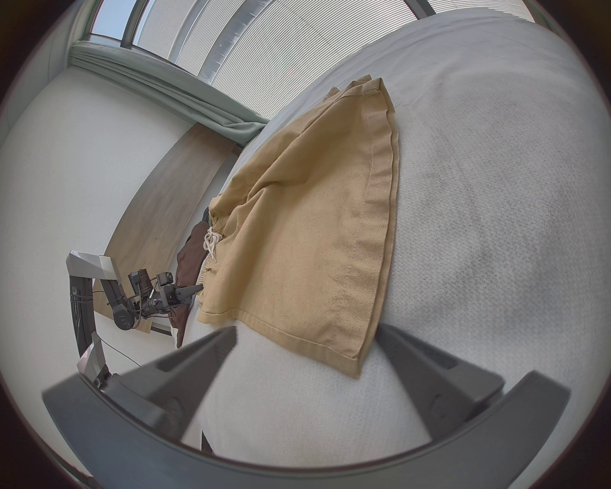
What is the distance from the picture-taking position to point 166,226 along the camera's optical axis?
794mm

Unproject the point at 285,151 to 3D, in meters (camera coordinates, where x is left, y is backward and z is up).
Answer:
(0.021, -0.168, 0.103)

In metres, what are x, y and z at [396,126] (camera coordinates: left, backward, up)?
(-0.077, -0.110, 0.099)

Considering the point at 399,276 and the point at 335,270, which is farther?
the point at 335,270

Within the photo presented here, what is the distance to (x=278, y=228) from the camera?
19.2 centimetres

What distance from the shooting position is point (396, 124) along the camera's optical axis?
11.1 centimetres

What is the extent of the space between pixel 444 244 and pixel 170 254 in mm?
1101

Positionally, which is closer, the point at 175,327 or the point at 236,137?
the point at 175,327

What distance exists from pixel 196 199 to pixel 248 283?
3.433ft

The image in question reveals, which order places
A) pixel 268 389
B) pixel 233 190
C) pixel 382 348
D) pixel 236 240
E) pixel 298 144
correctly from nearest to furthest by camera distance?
pixel 382 348 → pixel 268 389 → pixel 298 144 → pixel 236 240 → pixel 233 190

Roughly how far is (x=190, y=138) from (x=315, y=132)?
1.368 m

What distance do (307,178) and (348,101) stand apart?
9.4 cm

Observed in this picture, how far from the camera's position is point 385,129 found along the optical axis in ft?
0.373

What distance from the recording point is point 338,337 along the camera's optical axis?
0.086m

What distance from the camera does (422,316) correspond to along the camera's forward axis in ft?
0.200

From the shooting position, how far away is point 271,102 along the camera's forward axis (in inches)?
37.42

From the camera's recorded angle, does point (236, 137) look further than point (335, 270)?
Yes

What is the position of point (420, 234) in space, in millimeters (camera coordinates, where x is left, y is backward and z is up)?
(-61, -77, 5)

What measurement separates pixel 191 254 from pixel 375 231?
22.09 inches

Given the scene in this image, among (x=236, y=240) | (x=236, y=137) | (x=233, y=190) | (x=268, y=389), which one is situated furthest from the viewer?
(x=236, y=137)

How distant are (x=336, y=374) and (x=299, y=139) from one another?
7.90 inches

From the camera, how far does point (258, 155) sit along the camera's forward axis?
213 millimetres

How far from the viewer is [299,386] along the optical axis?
88 mm
